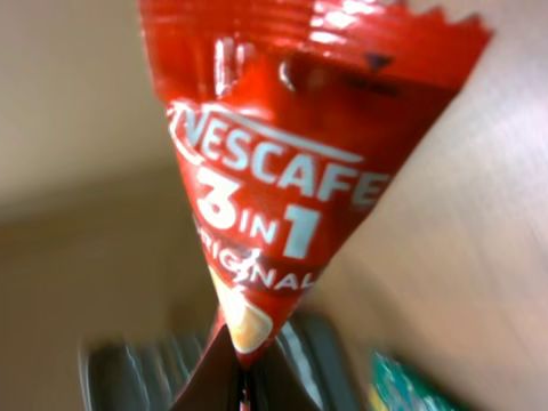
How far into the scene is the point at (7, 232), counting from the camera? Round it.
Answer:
roughly 72 centimeters
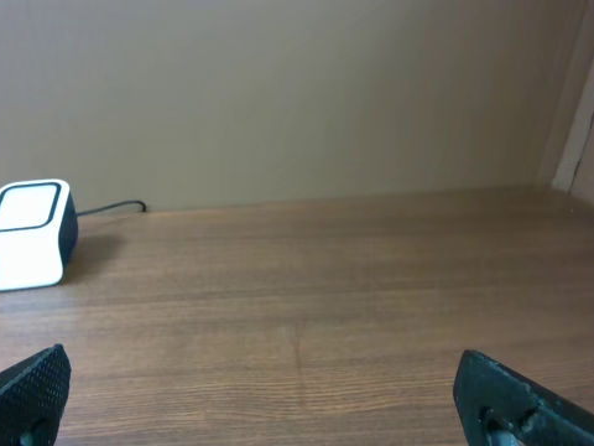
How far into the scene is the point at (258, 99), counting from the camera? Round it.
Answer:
roughly 56 centimeters
